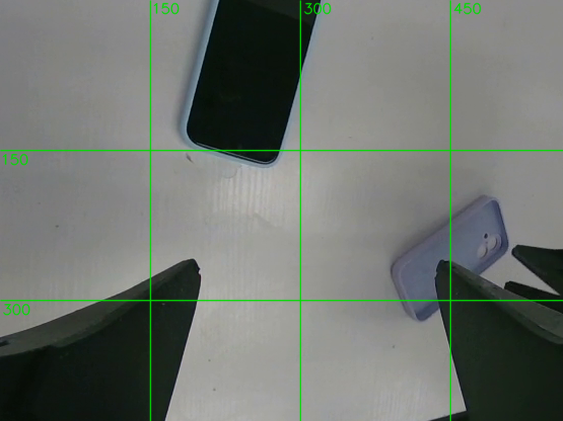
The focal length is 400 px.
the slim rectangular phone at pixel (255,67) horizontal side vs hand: left
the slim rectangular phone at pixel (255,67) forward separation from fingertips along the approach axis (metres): 0.18
